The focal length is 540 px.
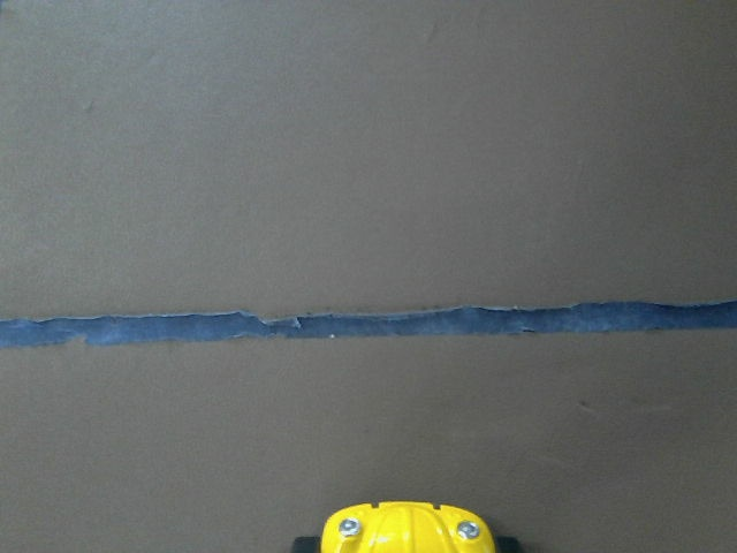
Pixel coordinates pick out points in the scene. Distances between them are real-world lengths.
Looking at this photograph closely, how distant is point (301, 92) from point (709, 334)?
16.1 centimetres

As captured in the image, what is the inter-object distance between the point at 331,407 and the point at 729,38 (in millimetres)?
198

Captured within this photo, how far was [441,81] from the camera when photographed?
194 mm

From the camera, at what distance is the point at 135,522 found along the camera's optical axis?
16.1cm

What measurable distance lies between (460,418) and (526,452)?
23 mm

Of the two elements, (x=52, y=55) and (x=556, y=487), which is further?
(x=52, y=55)

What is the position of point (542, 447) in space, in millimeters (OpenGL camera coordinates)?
(54, -52, -165)

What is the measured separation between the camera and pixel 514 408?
0.552ft

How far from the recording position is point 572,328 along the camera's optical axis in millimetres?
174

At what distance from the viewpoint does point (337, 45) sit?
197 millimetres

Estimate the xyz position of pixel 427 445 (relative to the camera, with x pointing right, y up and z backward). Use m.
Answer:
(0.018, -0.051, -0.166)

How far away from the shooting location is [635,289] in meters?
0.177

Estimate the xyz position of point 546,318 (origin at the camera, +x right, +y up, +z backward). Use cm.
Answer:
(5.8, -1.3, -17.4)

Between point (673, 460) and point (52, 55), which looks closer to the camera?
point (673, 460)

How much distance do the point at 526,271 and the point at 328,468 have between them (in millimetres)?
90

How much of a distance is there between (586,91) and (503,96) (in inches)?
1.19

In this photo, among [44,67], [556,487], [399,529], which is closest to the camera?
[399,529]

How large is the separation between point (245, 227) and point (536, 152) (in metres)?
0.104

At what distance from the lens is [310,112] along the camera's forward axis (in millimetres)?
191

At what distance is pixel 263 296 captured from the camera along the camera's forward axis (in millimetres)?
176

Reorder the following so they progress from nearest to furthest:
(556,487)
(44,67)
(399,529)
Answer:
(399,529) → (556,487) → (44,67)

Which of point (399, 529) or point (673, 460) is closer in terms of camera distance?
point (399, 529)

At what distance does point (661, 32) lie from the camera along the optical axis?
0.651ft
